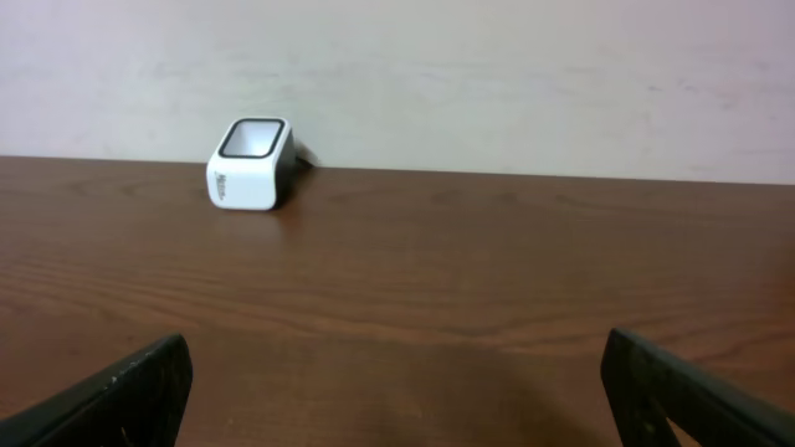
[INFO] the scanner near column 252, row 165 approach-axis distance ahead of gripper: 386 millimetres.
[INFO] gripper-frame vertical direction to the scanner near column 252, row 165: Down.
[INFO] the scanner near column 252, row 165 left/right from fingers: Left 169 millimetres.
